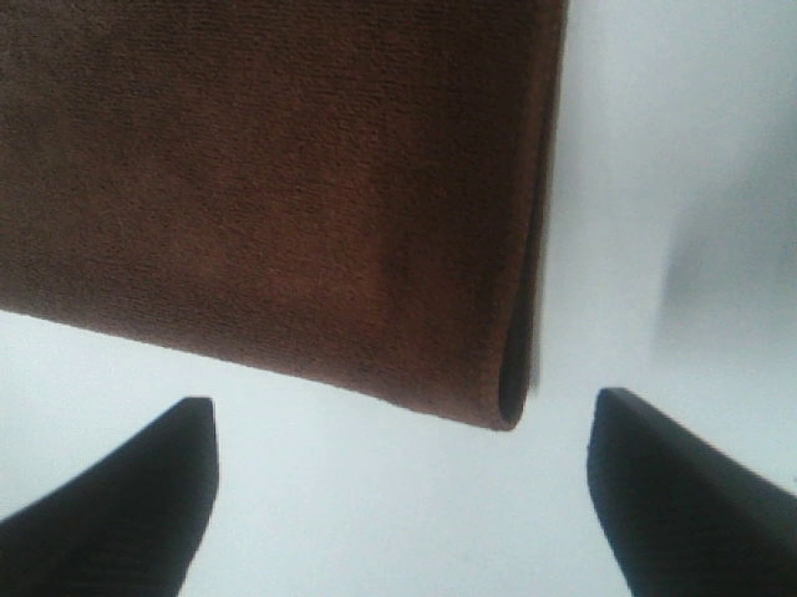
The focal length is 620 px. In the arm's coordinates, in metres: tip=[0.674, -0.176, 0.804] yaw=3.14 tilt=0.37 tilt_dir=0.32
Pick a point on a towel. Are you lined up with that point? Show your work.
Towel: at (275, 187)
Going straight down, the gripper lands at: (462, 314)
Offset right in the image ≈ -0.057 m
Offset up in the image ≈ 0.025 m
Image right, in the arm's axes = (cos(yaw), sin(yaw)) = (cos(3.14), sin(3.14)) = (-1.000, 0.002)
Image up, in the arm's axes = (-sin(yaw), cos(yaw)) = (-0.002, -1.000)
Move = offset right × image right + offset up × image up = -0.057 × (-1.000, 0.002) + 0.025 × (-0.002, -1.000) = (0.057, -0.025) m
Target = tip + move = (0.674, -0.176) + (0.057, -0.025) = (0.731, -0.201) m
Distance to move = √(0.057² + (-0.025)²) = 0.062 m
Lined up (within 0.02 m)? 0.062 ≥ 0.02, so no
